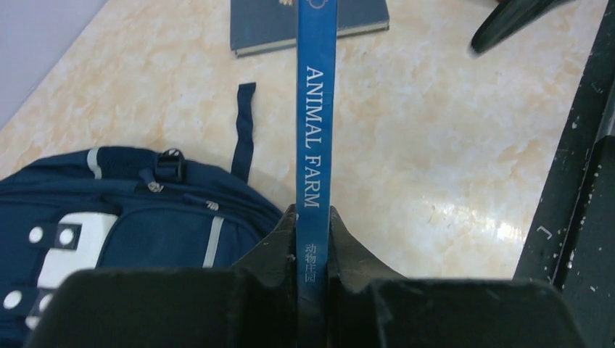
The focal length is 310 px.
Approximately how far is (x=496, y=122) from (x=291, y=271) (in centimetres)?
36.3

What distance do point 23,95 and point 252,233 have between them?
47.7 centimetres

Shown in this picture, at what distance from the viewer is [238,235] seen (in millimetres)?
279

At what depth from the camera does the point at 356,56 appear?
16.42 inches

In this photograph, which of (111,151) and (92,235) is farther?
(111,151)

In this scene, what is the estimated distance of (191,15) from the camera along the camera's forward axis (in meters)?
0.489

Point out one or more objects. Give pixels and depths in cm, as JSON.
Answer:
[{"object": "blue book", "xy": [317, 146], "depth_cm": 7.7}]

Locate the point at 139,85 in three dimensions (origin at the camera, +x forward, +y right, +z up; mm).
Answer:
(458, -255, 130)

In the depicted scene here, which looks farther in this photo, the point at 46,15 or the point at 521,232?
the point at 46,15

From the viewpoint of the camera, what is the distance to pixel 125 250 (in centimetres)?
28.2

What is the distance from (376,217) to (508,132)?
7.10 inches

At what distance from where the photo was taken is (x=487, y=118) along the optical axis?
1.190 feet

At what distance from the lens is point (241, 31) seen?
43.8 cm

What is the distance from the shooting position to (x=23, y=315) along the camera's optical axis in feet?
0.906

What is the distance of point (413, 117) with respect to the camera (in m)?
0.377

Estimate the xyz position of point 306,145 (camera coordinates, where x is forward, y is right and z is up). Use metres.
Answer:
(0.076, -0.002, 0.007)

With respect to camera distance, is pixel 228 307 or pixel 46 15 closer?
pixel 228 307

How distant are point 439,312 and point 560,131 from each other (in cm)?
41.5
